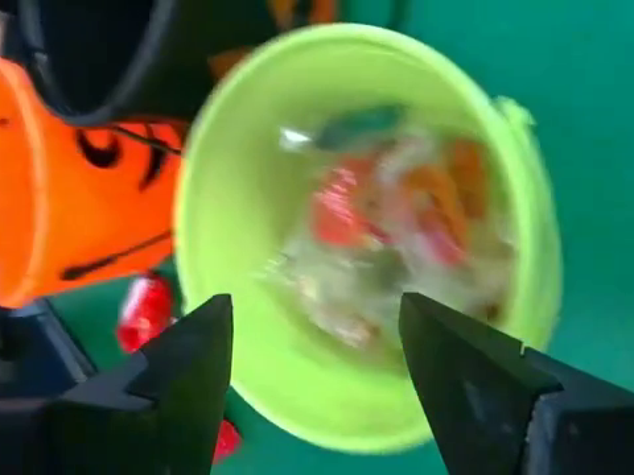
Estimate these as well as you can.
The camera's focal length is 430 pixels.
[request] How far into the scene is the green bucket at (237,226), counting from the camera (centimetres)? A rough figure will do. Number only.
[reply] 21
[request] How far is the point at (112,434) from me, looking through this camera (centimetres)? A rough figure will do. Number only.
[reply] 4
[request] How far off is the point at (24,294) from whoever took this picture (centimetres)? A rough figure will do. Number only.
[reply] 27
